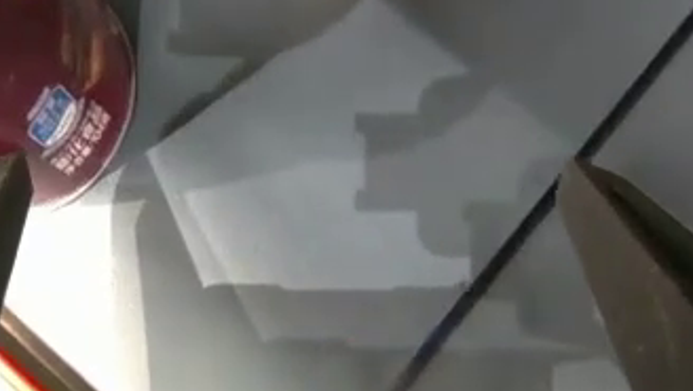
distance from camera to the spot at x=153, y=125 (inches) = 6.8
the spot at x=290, y=383 depth from viewpoint (inches) = 6.5
the spot at x=271, y=235 vs the spot at x=28, y=58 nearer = spot at x=28, y=58
